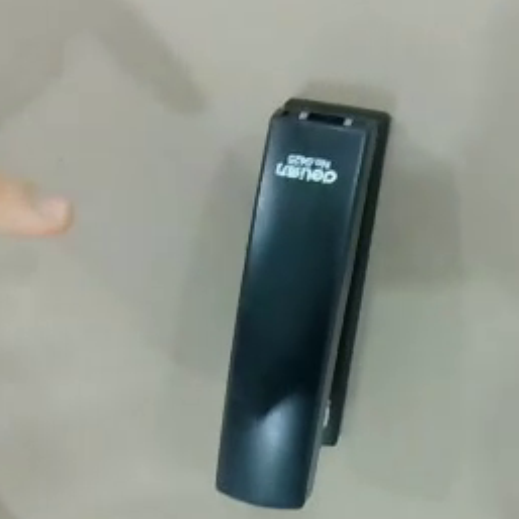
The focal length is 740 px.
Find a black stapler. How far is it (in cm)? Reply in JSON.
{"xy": [322, 168], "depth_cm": 19.2}
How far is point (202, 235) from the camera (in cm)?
24.3
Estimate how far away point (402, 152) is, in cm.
22.1
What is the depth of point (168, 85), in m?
0.22
